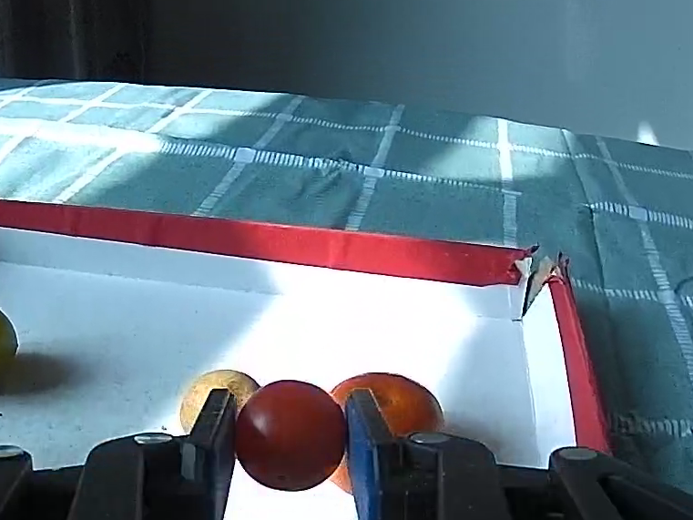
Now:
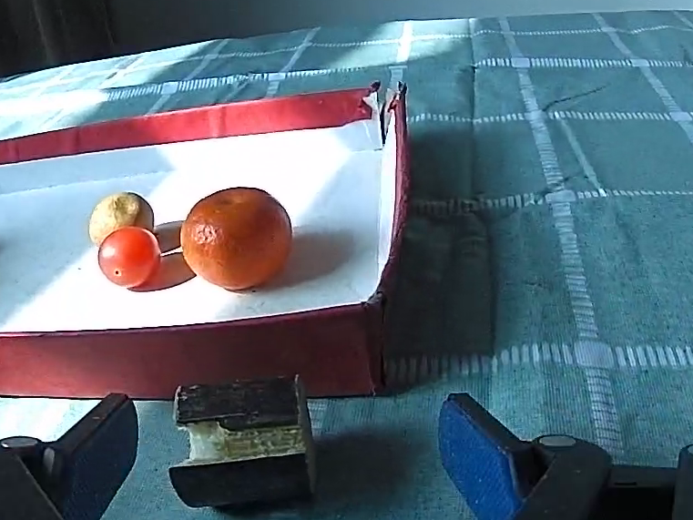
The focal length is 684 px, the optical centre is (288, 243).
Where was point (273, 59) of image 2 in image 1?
[359, 139]
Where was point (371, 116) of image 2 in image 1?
[519, 281]
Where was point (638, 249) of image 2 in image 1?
out of view
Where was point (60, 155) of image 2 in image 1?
[132, 241]
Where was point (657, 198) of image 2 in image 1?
out of view
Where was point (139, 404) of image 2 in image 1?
out of view
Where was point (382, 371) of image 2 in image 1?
out of view
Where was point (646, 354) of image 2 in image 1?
out of view
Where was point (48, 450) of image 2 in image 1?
on the gripper
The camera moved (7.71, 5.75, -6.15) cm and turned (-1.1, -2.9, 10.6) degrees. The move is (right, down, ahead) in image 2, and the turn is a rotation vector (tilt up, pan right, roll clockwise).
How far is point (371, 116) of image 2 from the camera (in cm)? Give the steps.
Same point in image 1: (519, 281)
Lens distortion: too large to triangulate
Depth by eye ≈ 35.3 cm
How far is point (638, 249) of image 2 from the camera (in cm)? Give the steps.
Same point in image 1: out of view, so can't triangulate
Depth by eye ≈ 24.4 cm
